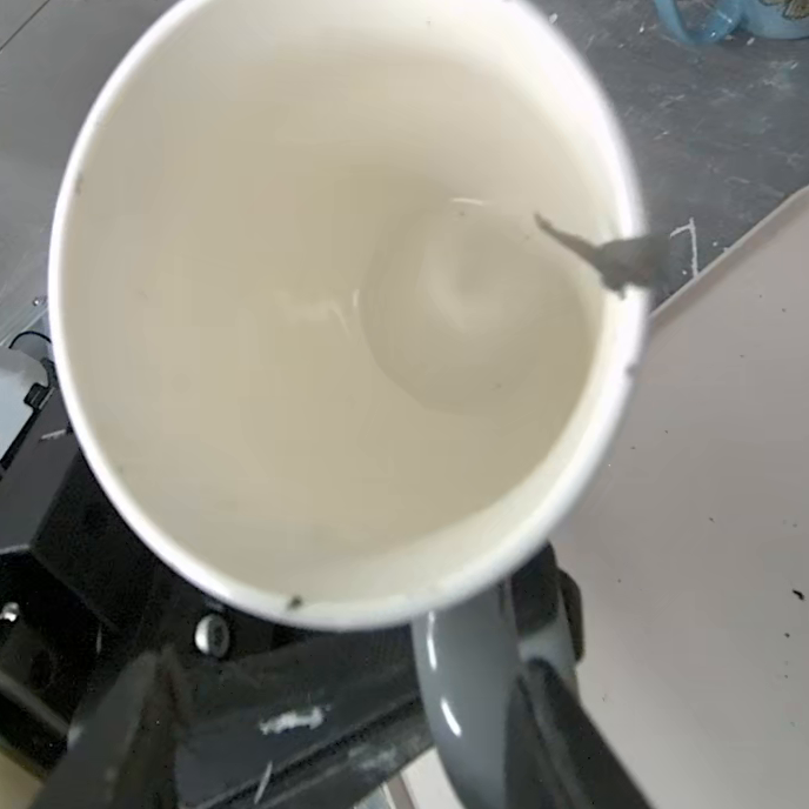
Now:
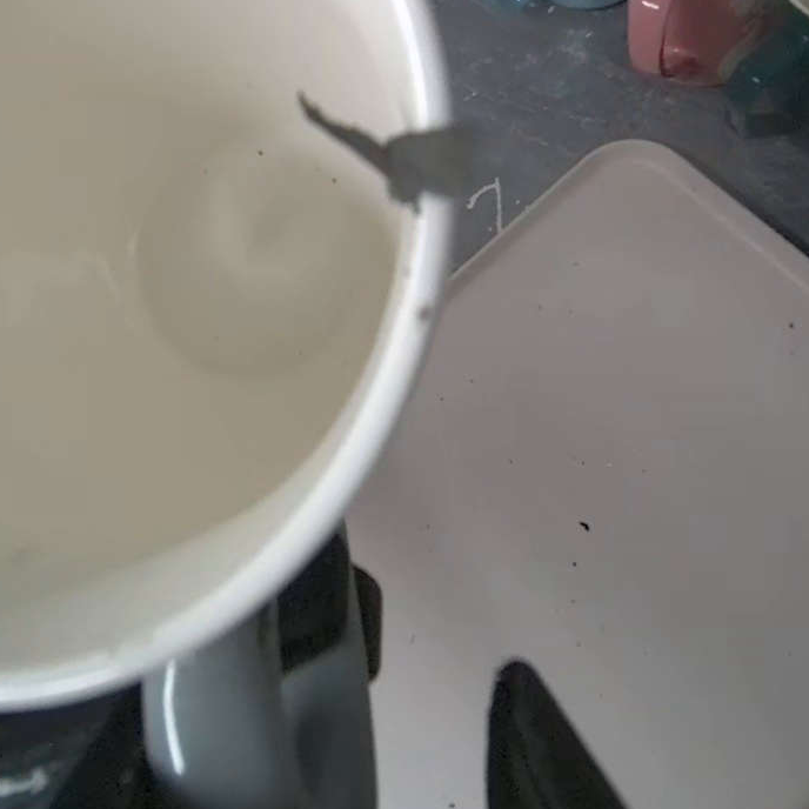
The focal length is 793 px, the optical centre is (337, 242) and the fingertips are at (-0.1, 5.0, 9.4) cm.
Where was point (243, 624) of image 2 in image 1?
[486, 593]
